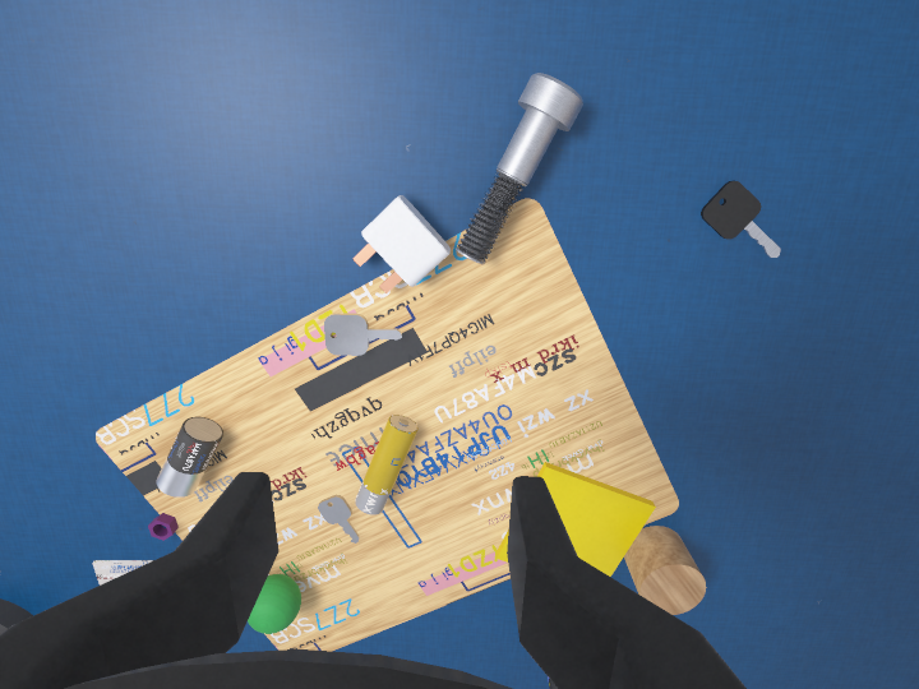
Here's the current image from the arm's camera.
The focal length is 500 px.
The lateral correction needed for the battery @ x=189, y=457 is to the left.
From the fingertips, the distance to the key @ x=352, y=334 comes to 23.2 cm.
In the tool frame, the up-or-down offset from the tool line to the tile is 17.6 cm down.
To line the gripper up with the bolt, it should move 4.9 cm right and 6.6 cm up.
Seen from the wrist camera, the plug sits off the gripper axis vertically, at 2.1 cm up.
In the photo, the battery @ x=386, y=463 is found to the left of the gripper.
